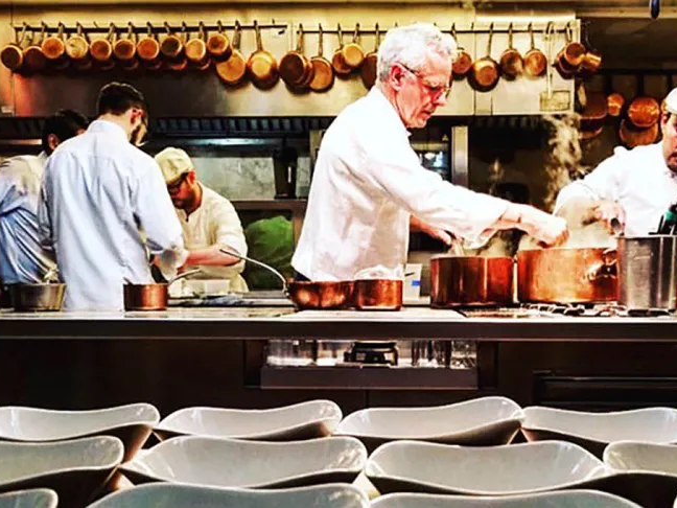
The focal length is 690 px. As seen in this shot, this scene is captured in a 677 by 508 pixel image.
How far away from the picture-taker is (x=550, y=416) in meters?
0.95

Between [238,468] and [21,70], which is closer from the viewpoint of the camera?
[238,468]

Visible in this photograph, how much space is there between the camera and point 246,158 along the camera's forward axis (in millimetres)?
3803

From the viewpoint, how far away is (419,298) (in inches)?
109

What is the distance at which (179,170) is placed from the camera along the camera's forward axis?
340 cm

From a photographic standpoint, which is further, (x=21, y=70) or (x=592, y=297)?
(x=21, y=70)

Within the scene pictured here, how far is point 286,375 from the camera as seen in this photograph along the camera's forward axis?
1.36m

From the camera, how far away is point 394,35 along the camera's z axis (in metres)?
2.05

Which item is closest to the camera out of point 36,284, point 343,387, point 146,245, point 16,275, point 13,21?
point 343,387

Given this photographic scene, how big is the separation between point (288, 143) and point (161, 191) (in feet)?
4.27

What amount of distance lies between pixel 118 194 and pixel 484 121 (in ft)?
6.18

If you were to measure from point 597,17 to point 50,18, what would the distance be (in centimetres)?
282

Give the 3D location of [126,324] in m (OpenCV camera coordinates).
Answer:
(-0.41, 0.14, 1.37)

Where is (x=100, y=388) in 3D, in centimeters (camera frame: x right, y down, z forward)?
(-48, 27, 142)

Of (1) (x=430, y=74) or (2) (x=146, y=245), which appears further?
(2) (x=146, y=245)

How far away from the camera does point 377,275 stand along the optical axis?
1.58 metres

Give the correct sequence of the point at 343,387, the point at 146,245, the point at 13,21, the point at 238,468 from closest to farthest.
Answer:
the point at 238,468
the point at 343,387
the point at 146,245
the point at 13,21

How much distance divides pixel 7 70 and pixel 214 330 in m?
2.84

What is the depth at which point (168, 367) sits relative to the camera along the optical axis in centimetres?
140

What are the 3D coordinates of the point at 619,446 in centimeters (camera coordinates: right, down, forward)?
(32, 22, 77)

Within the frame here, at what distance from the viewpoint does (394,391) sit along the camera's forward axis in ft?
4.41

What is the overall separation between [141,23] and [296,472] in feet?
10.8

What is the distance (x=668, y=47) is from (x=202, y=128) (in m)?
2.75
